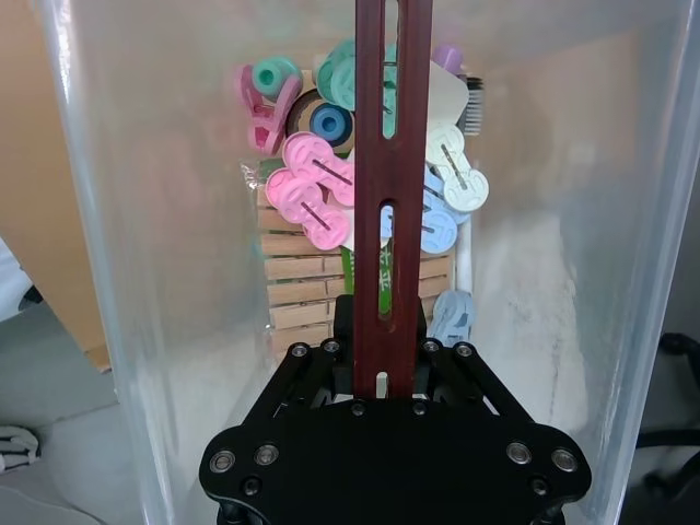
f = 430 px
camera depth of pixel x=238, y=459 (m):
0.108
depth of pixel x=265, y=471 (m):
0.105
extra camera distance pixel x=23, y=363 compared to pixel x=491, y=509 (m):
0.877
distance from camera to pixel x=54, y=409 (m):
1.025
